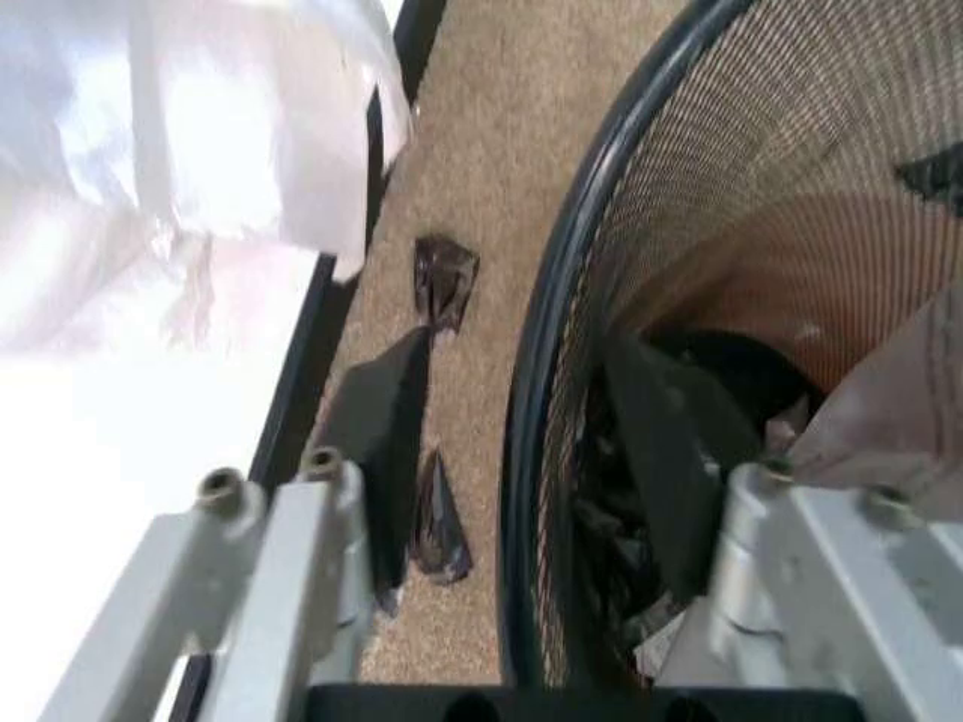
Can the hand, opened 0.09 m, get around the garbage bag at pixel (446,266)? Yes or no?

Yes.

